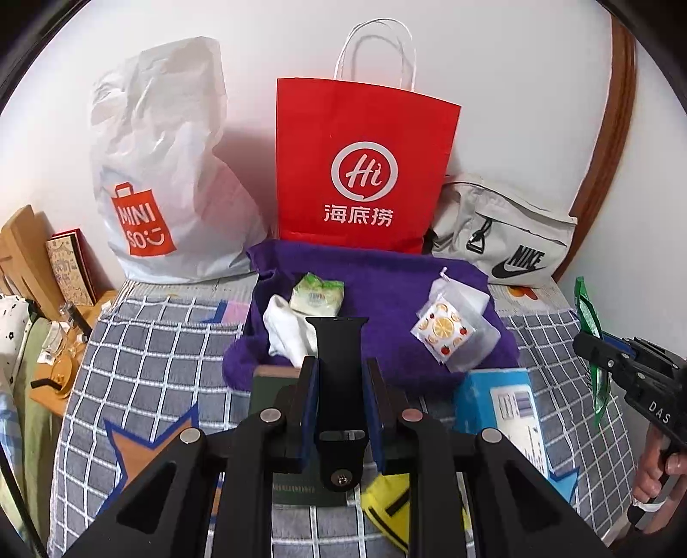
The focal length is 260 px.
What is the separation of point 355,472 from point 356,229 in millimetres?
323

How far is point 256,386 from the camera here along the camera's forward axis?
206mm

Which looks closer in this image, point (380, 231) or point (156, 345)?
point (156, 345)

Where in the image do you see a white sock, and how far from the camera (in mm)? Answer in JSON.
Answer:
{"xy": [288, 331], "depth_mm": 262}

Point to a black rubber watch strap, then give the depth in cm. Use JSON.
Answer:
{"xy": [339, 356], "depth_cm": 12.5}

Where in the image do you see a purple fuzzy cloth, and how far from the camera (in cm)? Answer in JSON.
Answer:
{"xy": [378, 292], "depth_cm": 37.7}

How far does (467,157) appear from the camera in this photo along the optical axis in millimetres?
401

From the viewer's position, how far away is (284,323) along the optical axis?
10.43 inches

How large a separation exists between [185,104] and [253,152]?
0.679ft

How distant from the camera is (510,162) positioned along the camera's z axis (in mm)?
400

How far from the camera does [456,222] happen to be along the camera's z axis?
1.269 feet

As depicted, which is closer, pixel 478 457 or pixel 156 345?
pixel 478 457

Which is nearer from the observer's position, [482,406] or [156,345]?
[482,406]

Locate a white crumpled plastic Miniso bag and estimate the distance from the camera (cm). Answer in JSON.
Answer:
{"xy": [168, 180], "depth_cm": 20.9}

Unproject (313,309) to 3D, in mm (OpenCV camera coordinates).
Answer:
(-29, 13, 291)

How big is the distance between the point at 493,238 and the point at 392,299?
0.206 metres

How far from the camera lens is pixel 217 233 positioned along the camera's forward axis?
11.49 inches

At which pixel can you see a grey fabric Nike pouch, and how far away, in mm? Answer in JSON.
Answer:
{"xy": [507, 236], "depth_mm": 367}

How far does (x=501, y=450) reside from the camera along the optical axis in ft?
0.187

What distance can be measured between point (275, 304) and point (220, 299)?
4.36 inches

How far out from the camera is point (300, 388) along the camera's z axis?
9.7 cm

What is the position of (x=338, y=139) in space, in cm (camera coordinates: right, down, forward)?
(-0.1, -19.0, 27.4)
